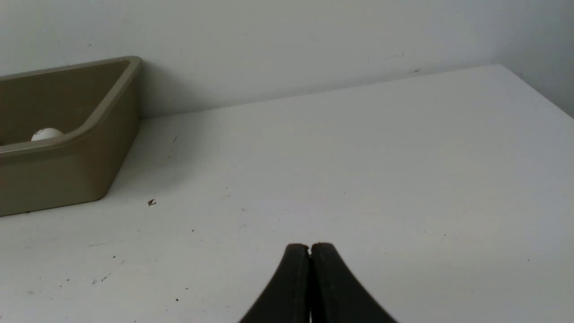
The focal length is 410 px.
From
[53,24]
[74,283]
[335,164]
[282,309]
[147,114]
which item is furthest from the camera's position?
[147,114]

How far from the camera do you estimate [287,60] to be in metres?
0.54

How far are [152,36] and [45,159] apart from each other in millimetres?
221

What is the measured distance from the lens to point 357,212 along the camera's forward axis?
0.36 metres

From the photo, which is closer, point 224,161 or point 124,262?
point 124,262

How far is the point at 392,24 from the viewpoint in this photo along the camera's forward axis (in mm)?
523

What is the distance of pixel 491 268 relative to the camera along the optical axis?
11.55 inches

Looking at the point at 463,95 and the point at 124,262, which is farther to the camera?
the point at 463,95

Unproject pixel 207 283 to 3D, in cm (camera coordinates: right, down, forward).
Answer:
(-6.9, 9.0, 31.9)

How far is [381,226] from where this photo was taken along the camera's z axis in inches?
13.45

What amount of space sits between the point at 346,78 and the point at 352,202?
0.804 feet

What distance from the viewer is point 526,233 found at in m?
0.32

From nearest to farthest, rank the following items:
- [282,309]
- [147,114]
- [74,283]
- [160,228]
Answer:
[282,309], [74,283], [160,228], [147,114]

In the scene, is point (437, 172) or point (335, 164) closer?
point (437, 172)

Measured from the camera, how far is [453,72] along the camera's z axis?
567 millimetres

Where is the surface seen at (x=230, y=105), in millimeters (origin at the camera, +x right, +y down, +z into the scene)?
(-92, -90, 577)

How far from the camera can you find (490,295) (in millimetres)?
276

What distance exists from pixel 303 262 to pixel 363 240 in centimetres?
24.0

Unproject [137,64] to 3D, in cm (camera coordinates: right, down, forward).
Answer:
(-19.4, -12.8, 50.0)

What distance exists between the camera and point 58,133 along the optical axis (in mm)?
497

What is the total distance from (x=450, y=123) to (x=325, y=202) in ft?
0.62

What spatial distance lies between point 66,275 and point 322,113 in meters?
0.33

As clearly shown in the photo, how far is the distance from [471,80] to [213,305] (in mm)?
438
